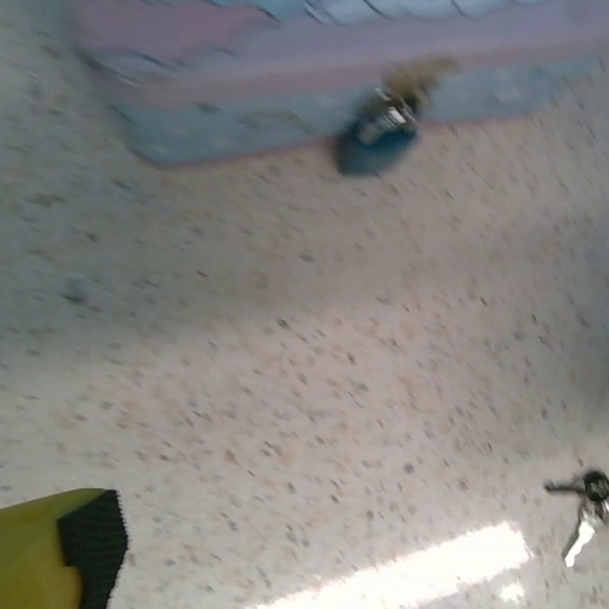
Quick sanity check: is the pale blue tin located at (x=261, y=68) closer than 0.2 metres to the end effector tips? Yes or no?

yes

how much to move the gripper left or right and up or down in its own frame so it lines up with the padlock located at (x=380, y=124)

Right: 0.4 centimetres, then up: 4.9 centimetres.

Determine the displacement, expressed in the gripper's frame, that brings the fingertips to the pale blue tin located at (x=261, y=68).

Left: 2.7 centimetres, then up: 6.7 centimetres, then forward: 7.8 centimetres.

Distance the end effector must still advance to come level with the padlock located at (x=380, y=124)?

Approximately 11.9 centimetres.

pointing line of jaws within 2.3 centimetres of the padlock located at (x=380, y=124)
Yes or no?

no

